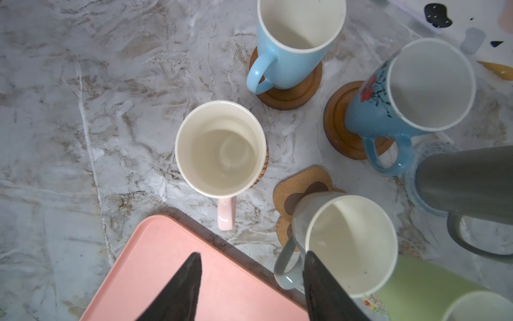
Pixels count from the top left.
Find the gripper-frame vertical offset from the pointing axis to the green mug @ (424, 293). In the gripper's frame, the vertical correction needed to align with the green mug @ (424, 293) is 9.7 cm down.
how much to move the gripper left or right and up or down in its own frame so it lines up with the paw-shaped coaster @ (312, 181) You'd move 8.5 cm to the right and 5.5 cm down.
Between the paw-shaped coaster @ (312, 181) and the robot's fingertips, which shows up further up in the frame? The paw-shaped coaster @ (312, 181) is further up in the frame.
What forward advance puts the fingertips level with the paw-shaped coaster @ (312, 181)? 15.8 cm along the approach axis.
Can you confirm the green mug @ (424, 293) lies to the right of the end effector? Yes
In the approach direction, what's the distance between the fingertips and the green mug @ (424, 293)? About 4.0 cm.
